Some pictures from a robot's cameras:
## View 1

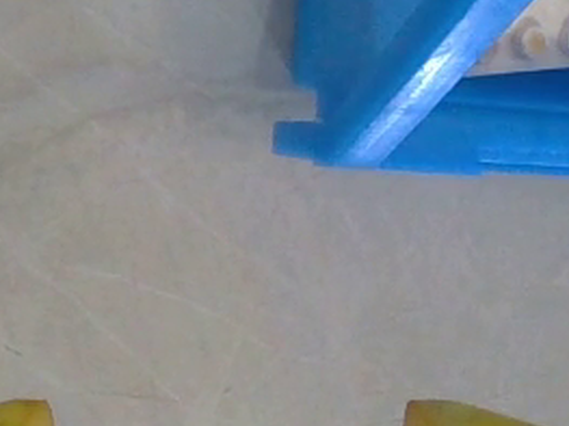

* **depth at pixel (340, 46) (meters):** 0.202
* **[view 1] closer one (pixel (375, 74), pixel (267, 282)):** pixel (375, 74)
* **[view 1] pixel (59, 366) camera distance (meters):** 0.226
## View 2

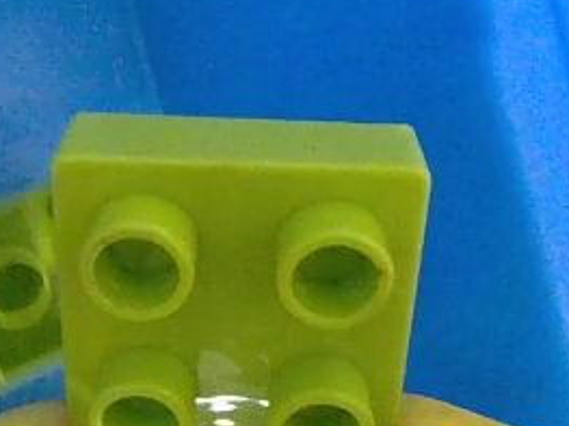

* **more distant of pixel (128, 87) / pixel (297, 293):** pixel (128, 87)
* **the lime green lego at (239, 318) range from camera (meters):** 0.074
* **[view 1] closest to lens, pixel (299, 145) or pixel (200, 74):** pixel (299, 145)
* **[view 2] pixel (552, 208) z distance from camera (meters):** 0.099
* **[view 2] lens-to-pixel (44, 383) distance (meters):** 0.175
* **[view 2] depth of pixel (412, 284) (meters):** 0.074
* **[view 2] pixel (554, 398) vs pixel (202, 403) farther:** pixel (554, 398)
